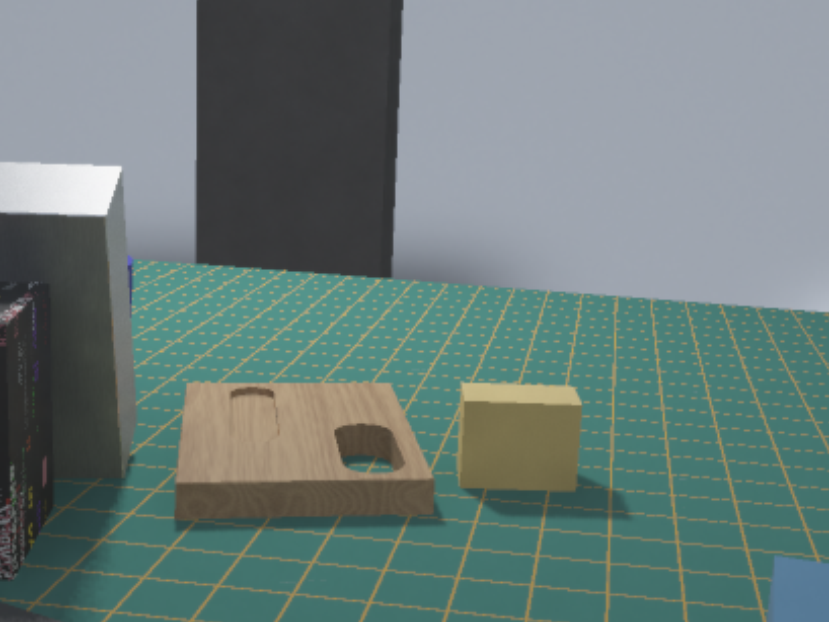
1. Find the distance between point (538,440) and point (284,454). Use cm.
11.1 cm
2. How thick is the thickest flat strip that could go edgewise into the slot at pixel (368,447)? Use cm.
2.7 cm
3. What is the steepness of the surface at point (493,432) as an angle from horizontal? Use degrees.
90°
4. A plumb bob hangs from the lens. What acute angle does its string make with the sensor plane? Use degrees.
12°
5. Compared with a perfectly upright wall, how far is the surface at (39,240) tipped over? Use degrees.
19°
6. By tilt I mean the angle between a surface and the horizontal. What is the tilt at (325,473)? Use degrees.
2°
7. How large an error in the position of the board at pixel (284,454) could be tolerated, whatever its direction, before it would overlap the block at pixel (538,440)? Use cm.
1.7 cm
